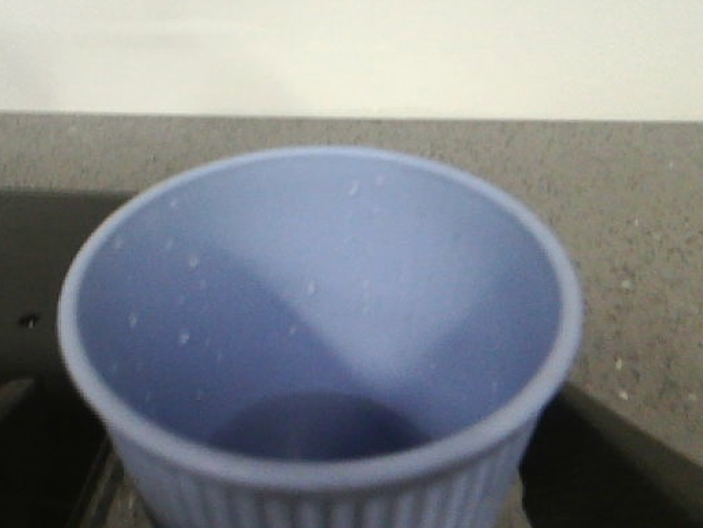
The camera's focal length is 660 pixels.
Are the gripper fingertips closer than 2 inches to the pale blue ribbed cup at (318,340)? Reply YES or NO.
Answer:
YES
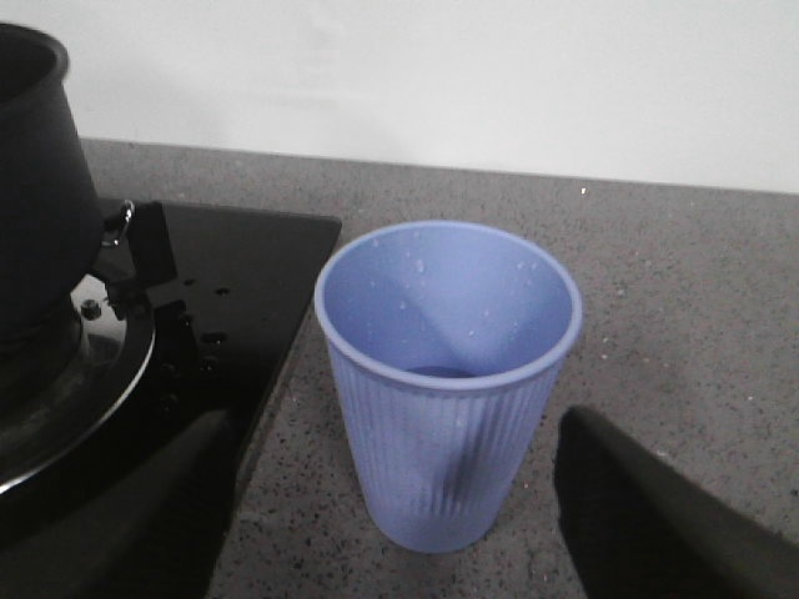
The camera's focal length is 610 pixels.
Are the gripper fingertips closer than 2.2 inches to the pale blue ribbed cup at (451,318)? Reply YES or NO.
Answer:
NO
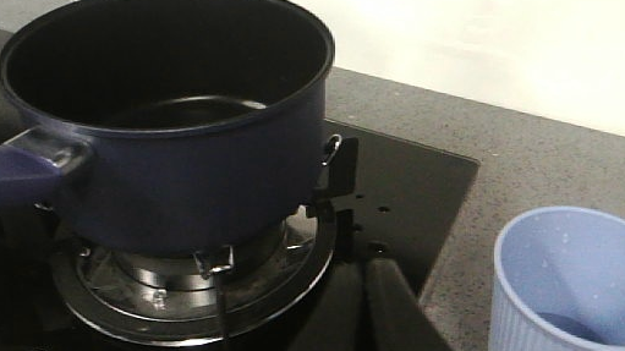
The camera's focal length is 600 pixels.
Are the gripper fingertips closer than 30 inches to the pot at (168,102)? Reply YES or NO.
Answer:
YES
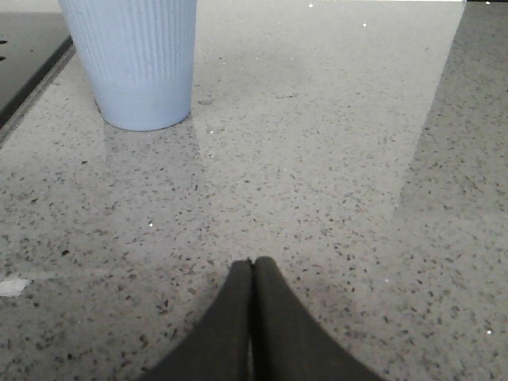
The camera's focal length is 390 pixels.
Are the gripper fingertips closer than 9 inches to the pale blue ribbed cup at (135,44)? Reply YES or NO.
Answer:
YES
